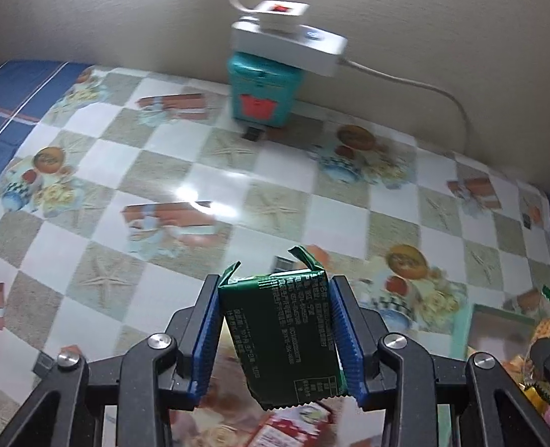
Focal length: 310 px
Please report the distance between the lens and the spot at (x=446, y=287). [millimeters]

300mm

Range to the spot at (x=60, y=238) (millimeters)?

261mm

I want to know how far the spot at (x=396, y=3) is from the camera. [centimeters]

26.6cm

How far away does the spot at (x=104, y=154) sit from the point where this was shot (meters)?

0.321m

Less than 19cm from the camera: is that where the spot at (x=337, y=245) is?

no

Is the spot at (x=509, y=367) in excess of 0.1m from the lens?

yes

